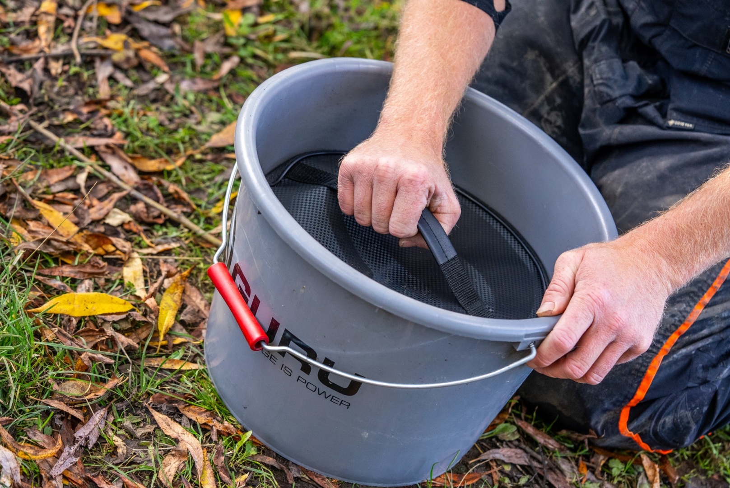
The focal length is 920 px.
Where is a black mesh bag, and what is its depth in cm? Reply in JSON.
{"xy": [420, 272], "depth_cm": 83.0}
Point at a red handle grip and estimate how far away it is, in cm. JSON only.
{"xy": [237, 306], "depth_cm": 74.5}
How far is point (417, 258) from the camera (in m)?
0.842
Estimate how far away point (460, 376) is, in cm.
72.1
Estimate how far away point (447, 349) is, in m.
0.696
